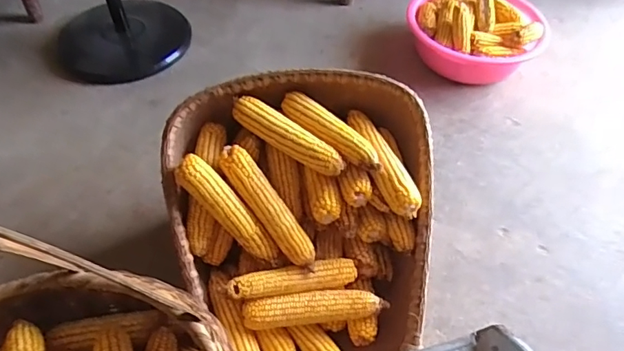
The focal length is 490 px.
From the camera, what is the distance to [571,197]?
3.644 feet

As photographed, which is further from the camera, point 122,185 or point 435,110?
point 435,110

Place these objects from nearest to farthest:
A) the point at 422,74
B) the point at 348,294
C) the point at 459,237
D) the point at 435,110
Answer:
the point at 348,294 → the point at 459,237 → the point at 435,110 → the point at 422,74

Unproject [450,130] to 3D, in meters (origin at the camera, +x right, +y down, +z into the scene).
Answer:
(0.336, -0.110, 1.207)

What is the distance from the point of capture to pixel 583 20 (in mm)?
1605

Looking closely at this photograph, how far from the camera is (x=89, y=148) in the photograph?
1.103m

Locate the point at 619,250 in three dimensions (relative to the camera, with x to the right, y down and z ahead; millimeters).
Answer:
(625, 152, 1009)

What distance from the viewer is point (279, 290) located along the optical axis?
788 millimetres

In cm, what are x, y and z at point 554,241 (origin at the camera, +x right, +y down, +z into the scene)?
(49.7, 13.6, 101.3)

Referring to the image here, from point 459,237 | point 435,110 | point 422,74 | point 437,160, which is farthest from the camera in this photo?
point 422,74

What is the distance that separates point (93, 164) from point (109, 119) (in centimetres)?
10.7

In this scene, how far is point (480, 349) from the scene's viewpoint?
0.780 meters

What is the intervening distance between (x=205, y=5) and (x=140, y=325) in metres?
1.052

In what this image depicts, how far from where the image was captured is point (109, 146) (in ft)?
3.631

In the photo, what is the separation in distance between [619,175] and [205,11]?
3.823 feet

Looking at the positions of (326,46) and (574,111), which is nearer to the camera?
(574,111)

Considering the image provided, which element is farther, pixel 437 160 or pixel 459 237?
pixel 437 160

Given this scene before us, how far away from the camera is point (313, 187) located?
2.671 ft

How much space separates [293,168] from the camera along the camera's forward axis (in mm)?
853

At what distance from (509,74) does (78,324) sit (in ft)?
3.883

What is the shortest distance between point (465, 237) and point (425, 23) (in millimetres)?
592

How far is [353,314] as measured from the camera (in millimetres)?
787

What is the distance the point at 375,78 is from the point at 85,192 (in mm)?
664
